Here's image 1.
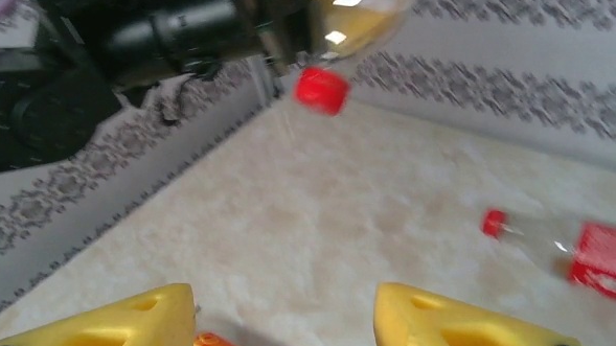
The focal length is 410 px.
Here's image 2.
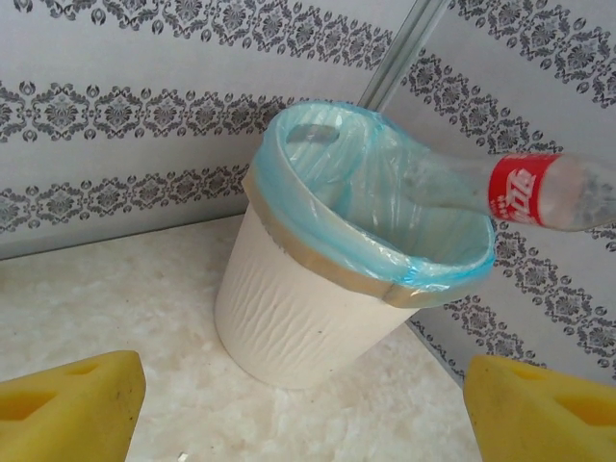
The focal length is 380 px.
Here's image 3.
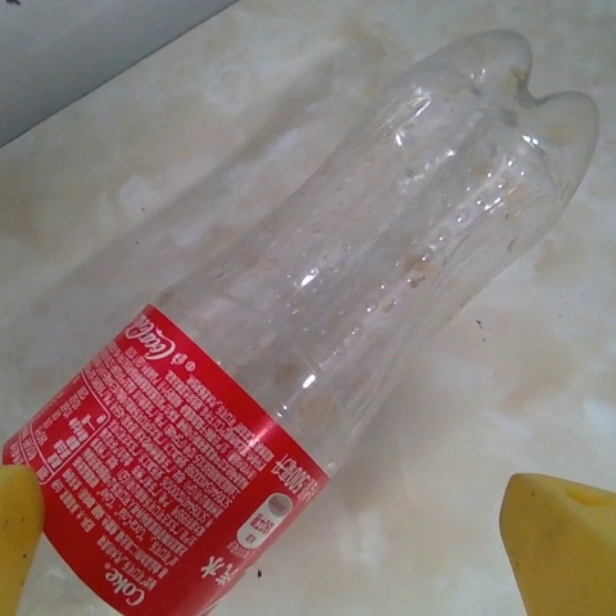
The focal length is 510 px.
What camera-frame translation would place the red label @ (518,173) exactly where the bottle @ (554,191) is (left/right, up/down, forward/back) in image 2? 0.012 m right, then 0.019 m down, then 0.028 m back
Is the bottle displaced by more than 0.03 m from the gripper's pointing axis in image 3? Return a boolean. False
